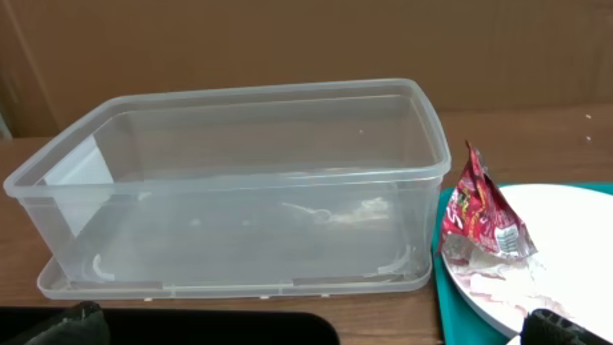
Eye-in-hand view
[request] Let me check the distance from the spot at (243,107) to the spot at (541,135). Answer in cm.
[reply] 35.6
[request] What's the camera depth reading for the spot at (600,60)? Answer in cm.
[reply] 55.1
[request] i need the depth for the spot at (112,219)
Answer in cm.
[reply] 30.9
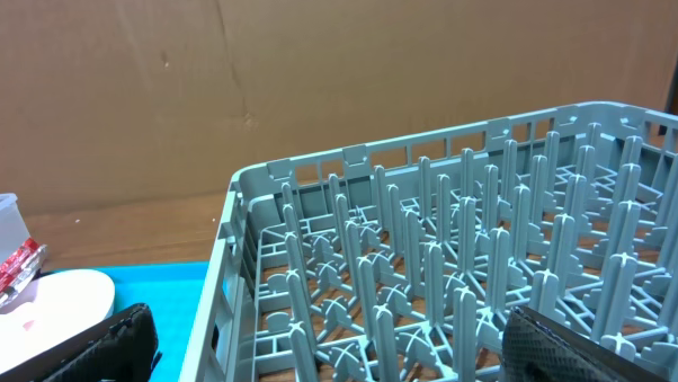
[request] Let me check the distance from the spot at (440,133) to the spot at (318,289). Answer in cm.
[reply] 25.4
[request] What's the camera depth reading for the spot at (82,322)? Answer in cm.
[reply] 36.7
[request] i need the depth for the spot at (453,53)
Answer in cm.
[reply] 54.3
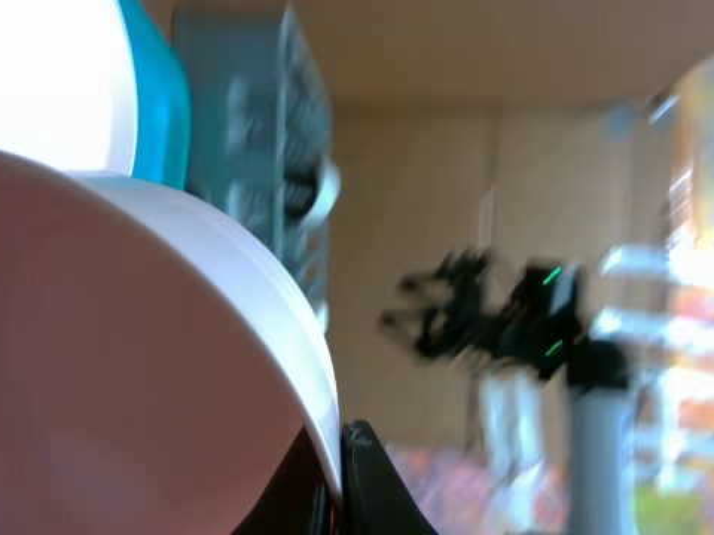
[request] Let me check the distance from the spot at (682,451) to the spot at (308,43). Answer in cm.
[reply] 114.4
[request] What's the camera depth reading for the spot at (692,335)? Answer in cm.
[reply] 107.1
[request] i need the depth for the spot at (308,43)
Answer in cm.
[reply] 82.3
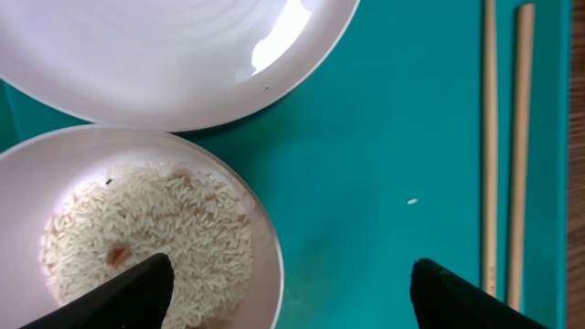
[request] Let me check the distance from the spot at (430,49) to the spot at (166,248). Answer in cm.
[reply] 17.3
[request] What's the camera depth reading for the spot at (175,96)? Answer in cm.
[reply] 14.1
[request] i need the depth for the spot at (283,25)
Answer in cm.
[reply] 14.5
